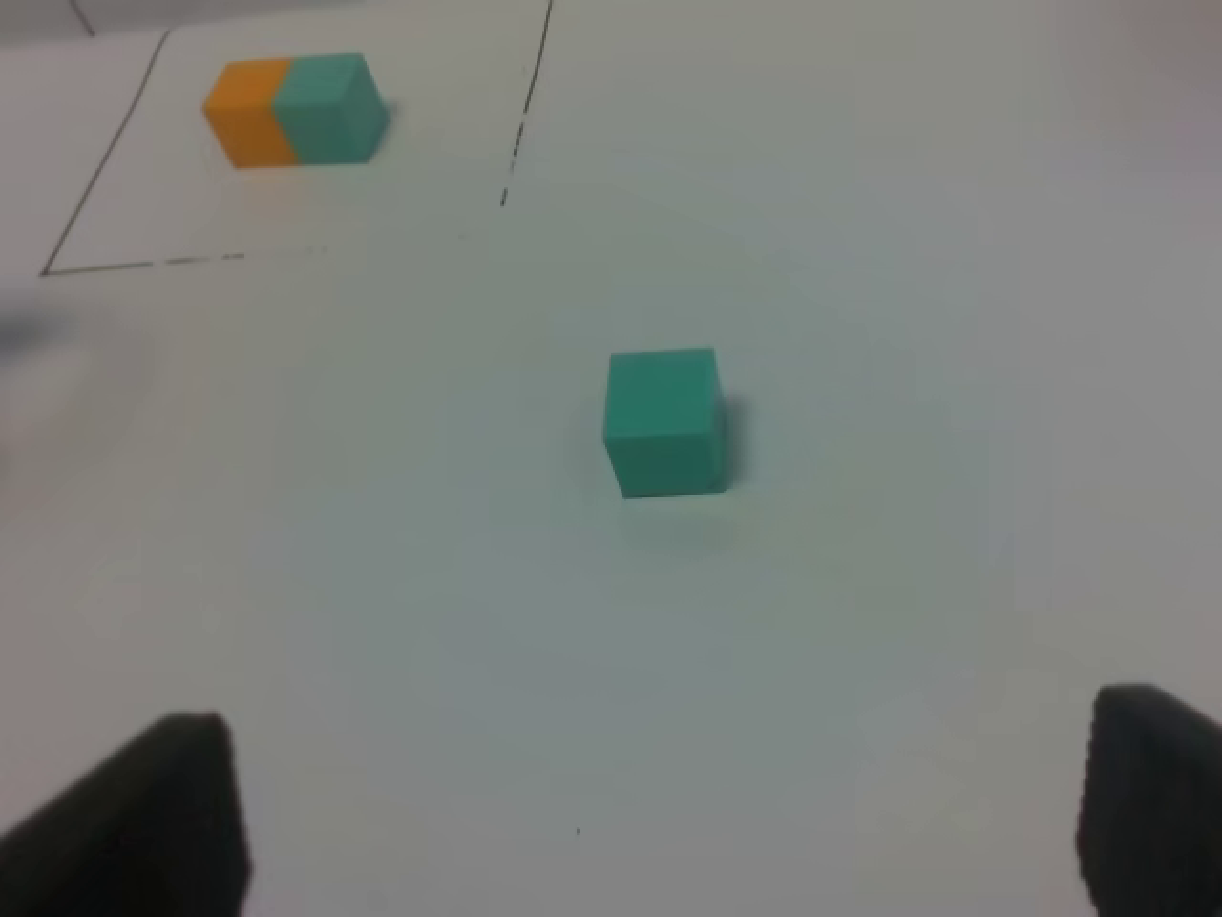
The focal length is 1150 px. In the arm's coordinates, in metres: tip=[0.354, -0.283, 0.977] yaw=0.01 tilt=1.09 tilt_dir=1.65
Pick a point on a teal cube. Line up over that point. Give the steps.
Teal cube: pixel (667, 423)
Going straight down, the gripper lands: below the picture
Error right in the picture ≈ -0.009 m
Error up in the picture ≈ 0.219 m
Picture right, in the arm's axes = (cos(yaw), sin(yaw)) = (cos(0.01), sin(0.01)) = (1.000, 0.010)
Picture up, in the arm's axes = (-sin(yaw), cos(yaw)) = (-0.010, 1.000)
Move = error right × picture right + error up × picture up = -0.009 × (1.000, 0.010) + 0.219 × (-0.010, 1.000) = (-0.011, 0.219) m
New position = tip + move = (0.354, -0.283) + (-0.011, 0.219) = (0.343, -0.064) m
Distance to move = √((-0.011)² + 0.219²) = 0.219 m
Already lined up (within 0.02 m)? 0.219 ≥ 0.02, so no
